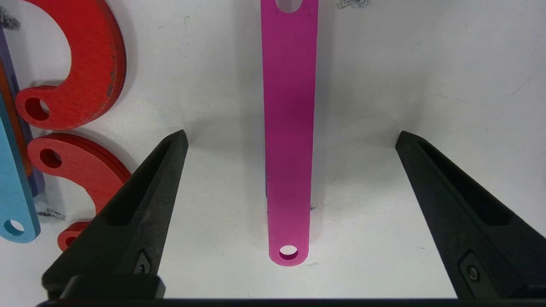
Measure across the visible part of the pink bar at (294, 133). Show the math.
Real span ≈ 2.0 cm
Edges: (265, 133), (313, 133)
Span in the image = 313 - 265 = 48 px
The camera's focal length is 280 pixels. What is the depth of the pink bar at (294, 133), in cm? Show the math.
Depth = focal length * real span / span in the image = 280 * 2.0 / 48 = 11.7 cm
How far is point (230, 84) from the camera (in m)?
0.117
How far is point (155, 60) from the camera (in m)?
0.113
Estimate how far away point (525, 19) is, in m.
0.104
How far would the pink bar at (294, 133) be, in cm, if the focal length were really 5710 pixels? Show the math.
Depth = focal length * real span / span in the image = 5710 * 2.0 / 48 = 237.9 cm
